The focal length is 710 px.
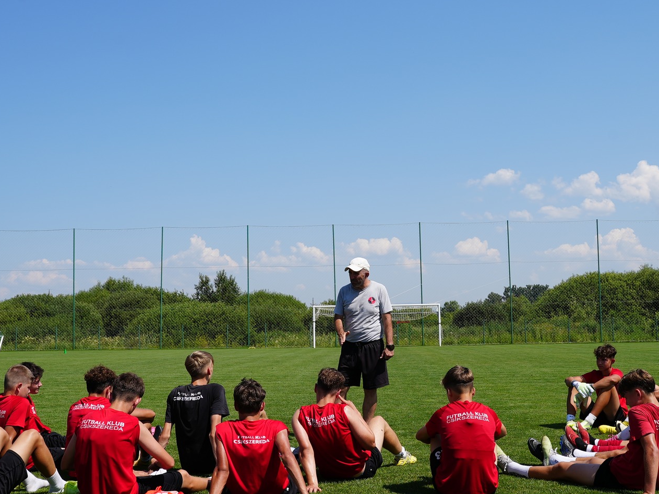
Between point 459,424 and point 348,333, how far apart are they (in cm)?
281

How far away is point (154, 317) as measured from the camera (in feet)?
129

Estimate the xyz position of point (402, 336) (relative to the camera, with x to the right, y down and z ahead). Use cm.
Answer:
(389, 474, 3747)

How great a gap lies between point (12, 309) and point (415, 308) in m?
21.9

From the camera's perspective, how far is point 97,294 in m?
43.6

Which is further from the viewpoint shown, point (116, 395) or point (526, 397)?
point (526, 397)

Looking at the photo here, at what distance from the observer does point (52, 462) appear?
20.1 feet

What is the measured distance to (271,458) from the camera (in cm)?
533

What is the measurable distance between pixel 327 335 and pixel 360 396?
2540cm

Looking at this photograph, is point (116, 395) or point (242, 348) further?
point (242, 348)

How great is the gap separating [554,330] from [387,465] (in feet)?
109

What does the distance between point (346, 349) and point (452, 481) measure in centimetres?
275

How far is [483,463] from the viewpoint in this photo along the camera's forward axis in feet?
17.5

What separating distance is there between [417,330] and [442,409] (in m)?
32.2

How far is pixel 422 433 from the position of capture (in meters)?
5.77

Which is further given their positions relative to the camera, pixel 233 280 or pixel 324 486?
pixel 233 280

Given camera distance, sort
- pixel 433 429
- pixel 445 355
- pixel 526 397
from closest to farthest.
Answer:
pixel 433 429, pixel 526 397, pixel 445 355

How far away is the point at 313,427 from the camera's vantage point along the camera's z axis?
5915 mm

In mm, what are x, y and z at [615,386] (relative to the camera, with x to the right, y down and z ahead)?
(3345, 1635, 8150)

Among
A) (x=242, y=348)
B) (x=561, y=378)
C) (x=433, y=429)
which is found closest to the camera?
(x=433, y=429)

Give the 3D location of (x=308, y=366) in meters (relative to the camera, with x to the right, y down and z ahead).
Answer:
(-0.58, 3.33, 19.73)

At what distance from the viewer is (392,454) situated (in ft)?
24.1

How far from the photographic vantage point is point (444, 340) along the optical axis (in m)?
37.7
